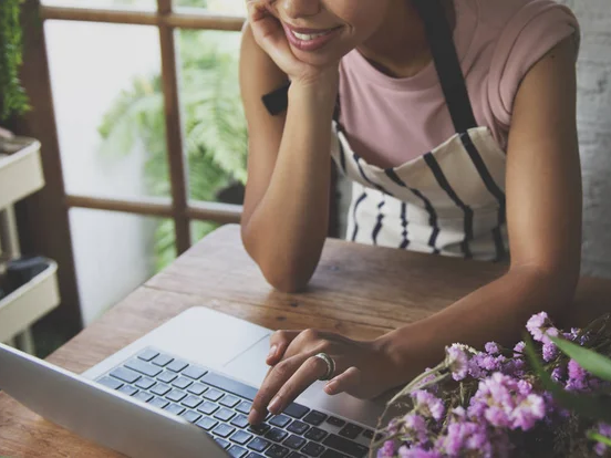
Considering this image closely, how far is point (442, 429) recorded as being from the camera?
0.61 m

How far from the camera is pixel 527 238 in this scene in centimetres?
110

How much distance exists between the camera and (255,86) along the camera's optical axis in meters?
1.34

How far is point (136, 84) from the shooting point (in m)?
2.41

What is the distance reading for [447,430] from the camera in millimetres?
591

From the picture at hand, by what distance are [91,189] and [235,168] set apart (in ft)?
1.28

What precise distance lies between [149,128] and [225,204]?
48 cm

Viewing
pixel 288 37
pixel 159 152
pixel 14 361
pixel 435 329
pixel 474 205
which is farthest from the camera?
pixel 159 152

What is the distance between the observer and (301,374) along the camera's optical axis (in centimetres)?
86

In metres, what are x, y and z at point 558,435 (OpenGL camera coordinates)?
(0.18, -0.15, -0.62)

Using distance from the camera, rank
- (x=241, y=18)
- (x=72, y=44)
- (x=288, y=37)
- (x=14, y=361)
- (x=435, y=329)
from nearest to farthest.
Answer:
1. (x=14, y=361)
2. (x=435, y=329)
3. (x=288, y=37)
4. (x=241, y=18)
5. (x=72, y=44)

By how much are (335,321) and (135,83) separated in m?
1.48

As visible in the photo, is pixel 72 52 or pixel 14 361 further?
pixel 72 52

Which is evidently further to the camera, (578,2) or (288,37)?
(578,2)

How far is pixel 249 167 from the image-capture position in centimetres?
137

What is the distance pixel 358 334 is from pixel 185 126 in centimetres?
117

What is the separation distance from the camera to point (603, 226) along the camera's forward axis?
1.68 metres

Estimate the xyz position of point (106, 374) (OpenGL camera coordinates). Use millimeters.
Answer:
(-227, -166, -982)

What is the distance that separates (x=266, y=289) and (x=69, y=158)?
1158 millimetres

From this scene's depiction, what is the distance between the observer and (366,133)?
1.38 m

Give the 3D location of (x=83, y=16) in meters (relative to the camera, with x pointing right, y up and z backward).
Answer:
(-0.50, 0.48, -1.92)

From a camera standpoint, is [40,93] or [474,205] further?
[40,93]

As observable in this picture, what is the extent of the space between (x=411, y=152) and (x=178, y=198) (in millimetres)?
821
